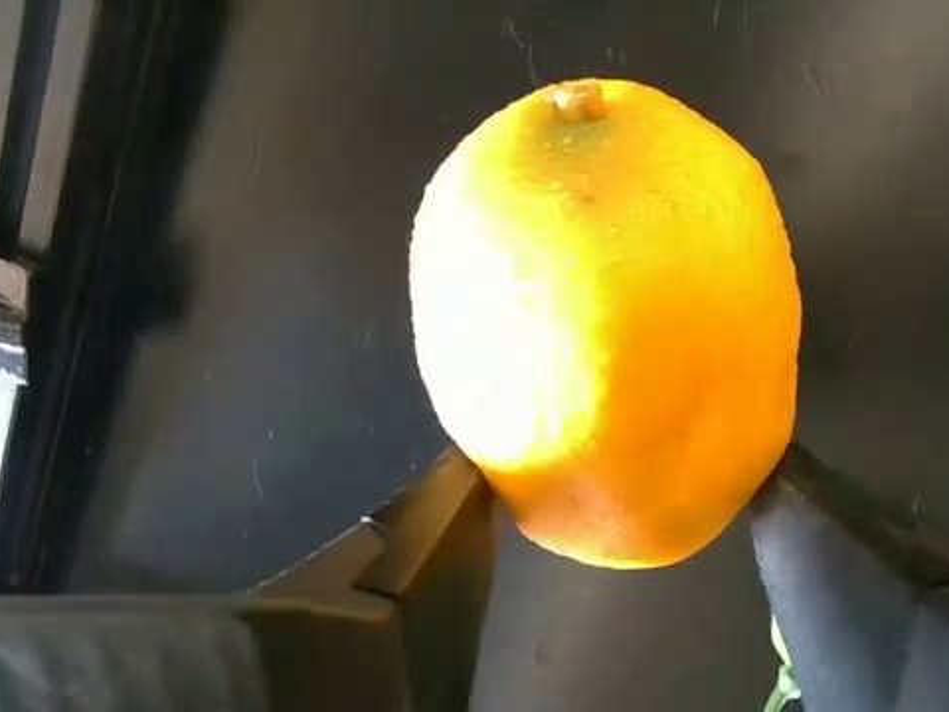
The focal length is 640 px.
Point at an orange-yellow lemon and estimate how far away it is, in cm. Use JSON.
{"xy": [603, 315], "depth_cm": 7.2}
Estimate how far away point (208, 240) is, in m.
0.139
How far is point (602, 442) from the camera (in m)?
0.076
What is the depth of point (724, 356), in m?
0.076
